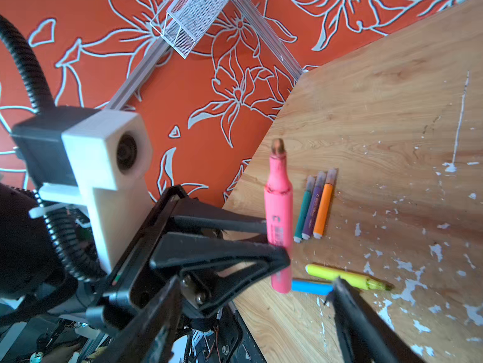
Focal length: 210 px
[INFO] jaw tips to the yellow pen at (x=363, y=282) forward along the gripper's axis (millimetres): 112
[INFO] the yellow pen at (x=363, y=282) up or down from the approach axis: down
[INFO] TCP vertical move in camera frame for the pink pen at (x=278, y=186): up
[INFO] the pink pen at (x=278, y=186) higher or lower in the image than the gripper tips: higher
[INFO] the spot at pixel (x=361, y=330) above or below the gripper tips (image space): below
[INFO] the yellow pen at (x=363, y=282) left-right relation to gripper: right
